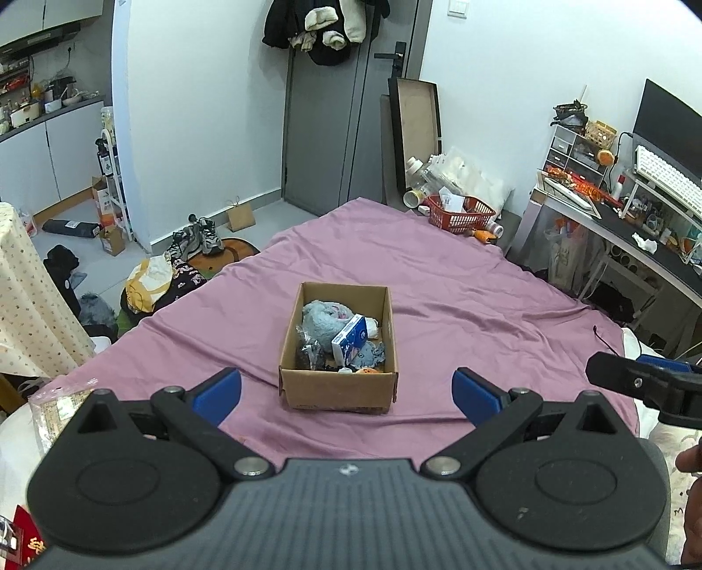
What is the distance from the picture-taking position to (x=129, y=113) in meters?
1.000

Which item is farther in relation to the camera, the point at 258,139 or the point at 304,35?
the point at 258,139

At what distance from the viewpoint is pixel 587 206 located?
69.8 centimetres

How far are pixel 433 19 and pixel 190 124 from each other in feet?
3.943

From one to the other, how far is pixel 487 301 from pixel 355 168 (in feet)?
3.859

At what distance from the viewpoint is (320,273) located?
0.730m

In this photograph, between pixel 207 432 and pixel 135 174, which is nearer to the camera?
pixel 207 432

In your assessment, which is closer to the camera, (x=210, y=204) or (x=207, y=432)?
(x=207, y=432)

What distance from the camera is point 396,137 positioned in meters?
1.030

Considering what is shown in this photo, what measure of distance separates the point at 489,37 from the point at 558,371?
121.8cm

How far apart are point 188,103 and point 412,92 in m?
1.003

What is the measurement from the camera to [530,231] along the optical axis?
0.887 metres

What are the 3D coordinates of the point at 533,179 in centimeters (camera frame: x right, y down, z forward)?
(74.7, -45.9, 110.7)

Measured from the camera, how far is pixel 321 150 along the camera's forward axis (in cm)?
169.3

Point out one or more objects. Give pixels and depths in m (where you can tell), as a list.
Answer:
- orange ball (367,371)
- dark crinkled bag (307,351): 0.487 m
- grey plush toy (320,322): 0.525 m
- purple bedsheet (461,298): 0.704 m
- cardboard box (338,393): 0.436 m

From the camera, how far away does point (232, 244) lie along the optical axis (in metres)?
1.569

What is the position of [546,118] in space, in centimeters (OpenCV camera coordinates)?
(75.5, -66.3, 93.8)

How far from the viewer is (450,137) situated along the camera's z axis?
1249 millimetres
